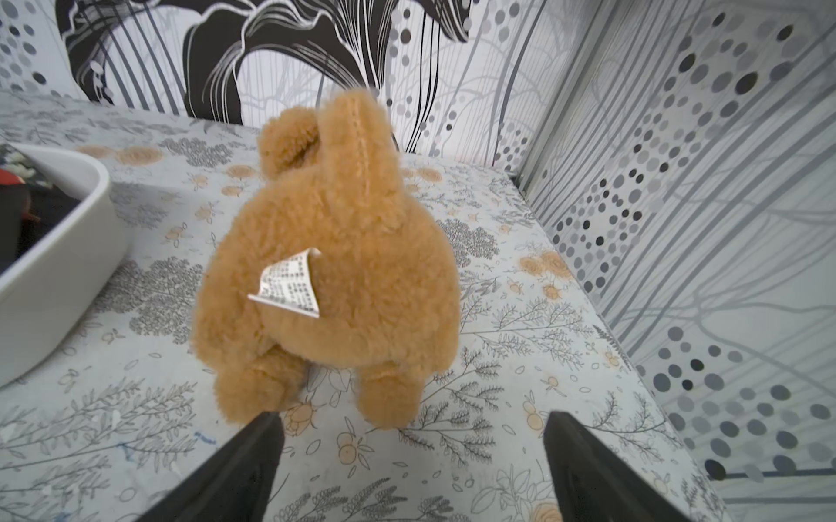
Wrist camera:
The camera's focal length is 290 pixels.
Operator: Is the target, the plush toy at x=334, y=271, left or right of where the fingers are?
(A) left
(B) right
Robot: (A) left
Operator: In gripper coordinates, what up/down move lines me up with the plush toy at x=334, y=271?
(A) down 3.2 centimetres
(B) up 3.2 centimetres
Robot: (B) up 3.2 centimetres
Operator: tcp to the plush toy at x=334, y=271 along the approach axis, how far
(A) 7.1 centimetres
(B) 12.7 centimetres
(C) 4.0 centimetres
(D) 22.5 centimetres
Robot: (C) 4.0 centimetres
